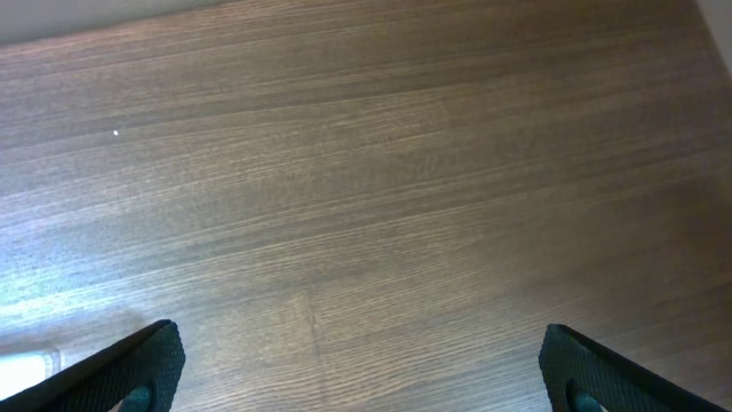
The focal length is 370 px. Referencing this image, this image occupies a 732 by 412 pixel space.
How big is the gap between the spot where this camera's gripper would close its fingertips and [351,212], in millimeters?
241

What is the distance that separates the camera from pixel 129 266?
12.25 inches

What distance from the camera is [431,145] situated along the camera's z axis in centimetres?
35.2

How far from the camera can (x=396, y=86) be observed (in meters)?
0.360

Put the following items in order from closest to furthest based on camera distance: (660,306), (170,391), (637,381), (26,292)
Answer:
1. (637,381)
2. (170,391)
3. (26,292)
4. (660,306)

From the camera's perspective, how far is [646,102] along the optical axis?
0.379 metres

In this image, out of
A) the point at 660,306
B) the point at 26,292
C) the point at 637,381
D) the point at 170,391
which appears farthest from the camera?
the point at 660,306

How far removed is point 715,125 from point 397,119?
0.332 metres

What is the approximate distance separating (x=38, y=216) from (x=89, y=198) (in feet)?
0.141

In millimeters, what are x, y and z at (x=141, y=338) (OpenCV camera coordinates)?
(-48, 29, 79)

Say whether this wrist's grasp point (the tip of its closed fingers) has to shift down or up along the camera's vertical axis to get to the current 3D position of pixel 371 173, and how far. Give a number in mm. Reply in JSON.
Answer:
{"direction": "up", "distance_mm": 64}

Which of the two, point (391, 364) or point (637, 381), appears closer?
point (637, 381)

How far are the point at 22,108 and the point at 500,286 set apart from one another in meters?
0.456

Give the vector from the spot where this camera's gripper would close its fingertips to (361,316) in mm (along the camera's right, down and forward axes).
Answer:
(0, 61, 223)

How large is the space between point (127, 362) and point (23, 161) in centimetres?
35.6

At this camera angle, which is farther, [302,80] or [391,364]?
[302,80]

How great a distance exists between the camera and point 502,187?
1.147ft

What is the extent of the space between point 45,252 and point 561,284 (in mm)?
450

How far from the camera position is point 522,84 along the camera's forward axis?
37.1 centimetres

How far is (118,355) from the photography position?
0.072m

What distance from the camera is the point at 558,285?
336 millimetres

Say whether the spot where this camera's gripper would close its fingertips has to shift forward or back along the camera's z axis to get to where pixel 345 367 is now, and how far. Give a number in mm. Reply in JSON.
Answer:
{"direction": "forward", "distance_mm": 215}

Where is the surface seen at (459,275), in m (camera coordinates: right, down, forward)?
(0.086, 0.063, 0.331)

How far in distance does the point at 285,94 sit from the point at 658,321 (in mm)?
404

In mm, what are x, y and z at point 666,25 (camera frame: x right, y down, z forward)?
(329, -194, 398)

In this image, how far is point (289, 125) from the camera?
345 mm

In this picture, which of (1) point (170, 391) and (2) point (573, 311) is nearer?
(1) point (170, 391)
